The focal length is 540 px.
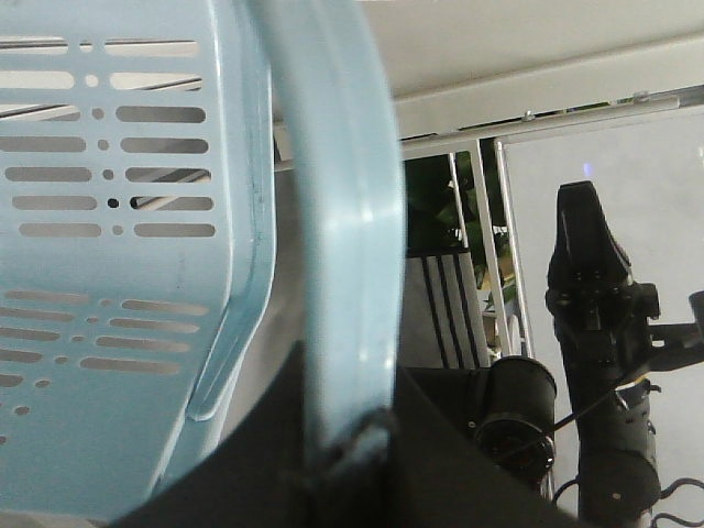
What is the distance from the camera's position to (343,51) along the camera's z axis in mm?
74

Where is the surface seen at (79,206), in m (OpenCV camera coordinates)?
(-0.141, -0.018, 0.296)

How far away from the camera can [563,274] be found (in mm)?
386

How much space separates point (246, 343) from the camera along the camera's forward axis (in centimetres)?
27.7

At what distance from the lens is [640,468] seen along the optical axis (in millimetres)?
392

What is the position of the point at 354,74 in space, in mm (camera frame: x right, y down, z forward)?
(2, -23, 74)

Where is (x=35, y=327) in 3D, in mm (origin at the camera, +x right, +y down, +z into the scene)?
(-153, 44, 276)

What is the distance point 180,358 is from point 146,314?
43 mm

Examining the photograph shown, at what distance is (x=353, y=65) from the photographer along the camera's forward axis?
74 mm

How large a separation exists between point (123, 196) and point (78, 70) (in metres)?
0.066

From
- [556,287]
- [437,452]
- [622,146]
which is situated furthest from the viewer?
[622,146]

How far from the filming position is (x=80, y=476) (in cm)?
20.4

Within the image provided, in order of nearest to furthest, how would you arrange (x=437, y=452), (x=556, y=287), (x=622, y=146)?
(x=437, y=452), (x=556, y=287), (x=622, y=146)

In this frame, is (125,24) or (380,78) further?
(125,24)

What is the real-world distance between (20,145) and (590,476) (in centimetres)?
43.0

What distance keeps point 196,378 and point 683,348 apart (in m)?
0.327

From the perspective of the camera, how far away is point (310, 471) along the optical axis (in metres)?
0.066

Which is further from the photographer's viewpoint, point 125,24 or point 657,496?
point 657,496

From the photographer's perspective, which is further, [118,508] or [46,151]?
[46,151]

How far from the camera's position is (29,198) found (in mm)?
291

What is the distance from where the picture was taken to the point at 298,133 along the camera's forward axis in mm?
74

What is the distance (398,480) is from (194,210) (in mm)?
253
